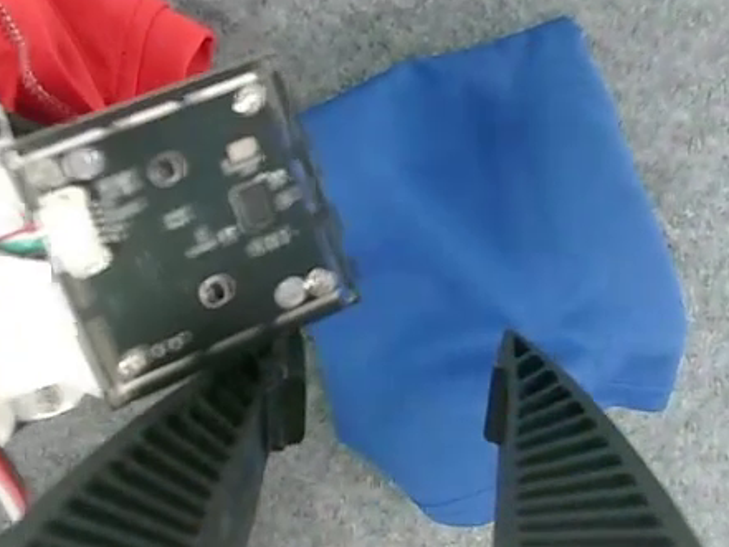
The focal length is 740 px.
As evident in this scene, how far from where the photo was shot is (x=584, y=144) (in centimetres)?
28.0

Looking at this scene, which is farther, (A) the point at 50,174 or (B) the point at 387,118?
(B) the point at 387,118

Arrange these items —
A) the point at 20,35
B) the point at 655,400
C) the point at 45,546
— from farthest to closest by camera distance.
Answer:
the point at 655,400 → the point at 20,35 → the point at 45,546

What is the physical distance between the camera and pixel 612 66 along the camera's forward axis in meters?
0.320

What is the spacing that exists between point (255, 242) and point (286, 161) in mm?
14

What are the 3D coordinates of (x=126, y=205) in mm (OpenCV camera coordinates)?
(-35, -10, 110)

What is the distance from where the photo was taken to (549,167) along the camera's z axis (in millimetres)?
281

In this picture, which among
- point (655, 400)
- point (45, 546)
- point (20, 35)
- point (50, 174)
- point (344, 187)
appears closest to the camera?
point (45, 546)

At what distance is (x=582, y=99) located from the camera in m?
0.277

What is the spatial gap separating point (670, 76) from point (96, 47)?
0.786ft

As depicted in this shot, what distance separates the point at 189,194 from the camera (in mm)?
112

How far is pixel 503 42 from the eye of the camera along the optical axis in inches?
11.10

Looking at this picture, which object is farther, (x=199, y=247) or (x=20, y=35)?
(x=20, y=35)

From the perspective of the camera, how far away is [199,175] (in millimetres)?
112

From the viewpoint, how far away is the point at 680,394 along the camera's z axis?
344 millimetres

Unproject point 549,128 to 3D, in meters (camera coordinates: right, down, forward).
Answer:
(0.070, -0.055, 0.279)

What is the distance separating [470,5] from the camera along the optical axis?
30.1 cm

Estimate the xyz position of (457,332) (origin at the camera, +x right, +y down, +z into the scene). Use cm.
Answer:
(3.5, 2.2, 28.2)

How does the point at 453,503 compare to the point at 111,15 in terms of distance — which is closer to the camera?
the point at 111,15

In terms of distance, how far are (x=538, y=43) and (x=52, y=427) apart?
22.9 centimetres

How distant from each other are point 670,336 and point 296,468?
15.7cm

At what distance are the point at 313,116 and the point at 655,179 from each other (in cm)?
15.9
